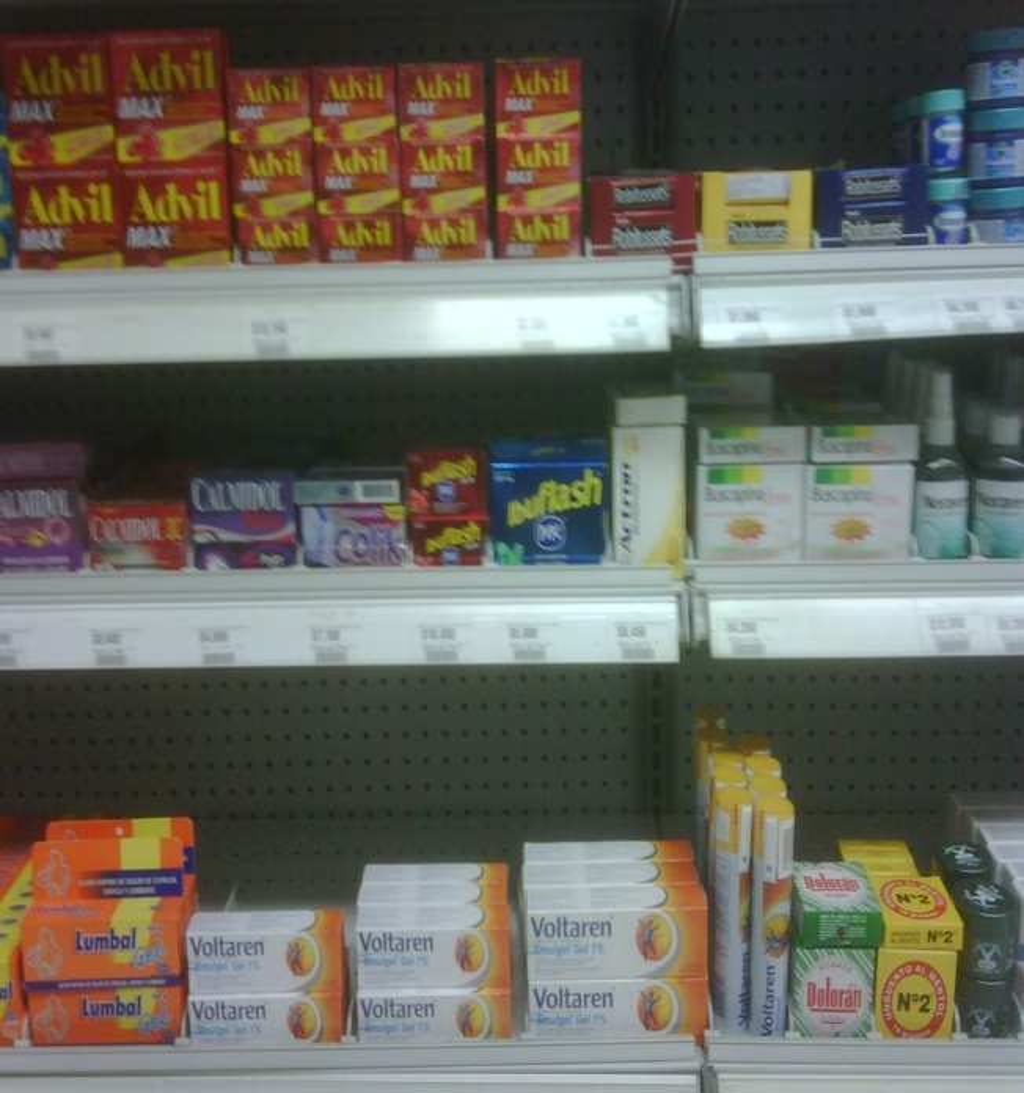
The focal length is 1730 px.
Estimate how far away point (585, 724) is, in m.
1.67
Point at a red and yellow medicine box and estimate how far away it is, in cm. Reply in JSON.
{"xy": [106, 1016], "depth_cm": 135.7}
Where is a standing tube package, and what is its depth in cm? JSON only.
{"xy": [771, 913], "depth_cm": 133.3}
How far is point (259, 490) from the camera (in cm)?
138.2
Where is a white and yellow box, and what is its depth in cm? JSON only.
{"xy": [616, 932], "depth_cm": 133.8}
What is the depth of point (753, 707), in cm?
166.4
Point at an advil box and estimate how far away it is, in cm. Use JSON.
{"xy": [167, 95], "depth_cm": 129.5}
